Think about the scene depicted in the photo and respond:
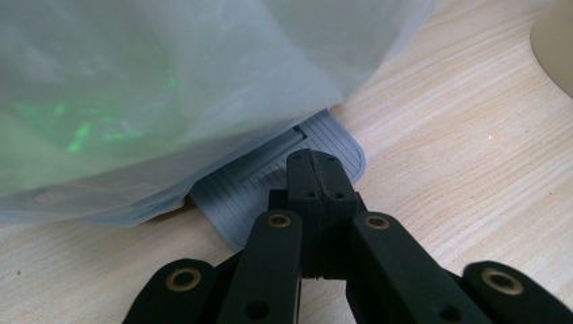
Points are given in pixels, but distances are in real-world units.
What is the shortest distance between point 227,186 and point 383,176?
0.068 metres

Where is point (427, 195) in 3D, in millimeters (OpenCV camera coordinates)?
(61, 14, 127)

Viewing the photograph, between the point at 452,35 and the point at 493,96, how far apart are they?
0.174 ft

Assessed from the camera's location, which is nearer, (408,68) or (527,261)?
(527,261)

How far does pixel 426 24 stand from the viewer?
0.630ft

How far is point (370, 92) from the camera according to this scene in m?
0.157

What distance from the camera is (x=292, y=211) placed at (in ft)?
0.256

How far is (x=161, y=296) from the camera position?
5.4 centimetres

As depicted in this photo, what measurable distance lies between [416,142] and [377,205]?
4.2 cm

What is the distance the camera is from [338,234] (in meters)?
0.077

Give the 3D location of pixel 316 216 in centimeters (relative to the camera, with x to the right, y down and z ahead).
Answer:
(0.8, 1.4, 7.7)

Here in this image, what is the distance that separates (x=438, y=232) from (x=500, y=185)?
1.67 inches

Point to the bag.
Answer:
(137, 101)

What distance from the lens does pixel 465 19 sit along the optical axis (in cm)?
20.0

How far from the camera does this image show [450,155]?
5.48 inches

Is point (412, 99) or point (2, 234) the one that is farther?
point (412, 99)

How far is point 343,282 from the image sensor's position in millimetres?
107

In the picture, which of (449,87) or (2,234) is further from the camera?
(449,87)
